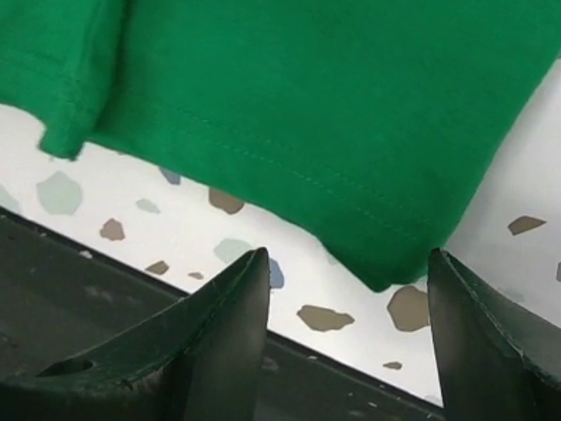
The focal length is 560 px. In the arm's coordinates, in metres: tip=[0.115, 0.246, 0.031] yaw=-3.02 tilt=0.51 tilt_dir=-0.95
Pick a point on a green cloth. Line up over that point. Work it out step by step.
Green cloth: pixel (317, 30)
Spot straight below the gripper: (360, 239)
Offset right in the image ≈ -0.012 m
Offset up in the image ≈ 0.058 m
Image right, in the arm's axes = (cos(yaw), sin(yaw)) = (cos(-3.02), sin(-3.02)) = (-0.993, -0.121)
Image up, in the arm's axes = (-sin(yaw), cos(yaw)) = (0.121, -0.993)
Move = offset right · image right + offset up · image up = -0.012 · (-0.993, -0.121) + 0.058 · (0.121, -0.993) = (0.019, -0.056) m
Goal = tip + move = (0.115, 0.246) + (0.019, -0.056) = (0.134, 0.190) m
Length of the move = √(0.019² + (-0.056)²) = 0.059 m
Lined up to begin with (within 0.02 m)? 0.059 ≥ 0.02, so no
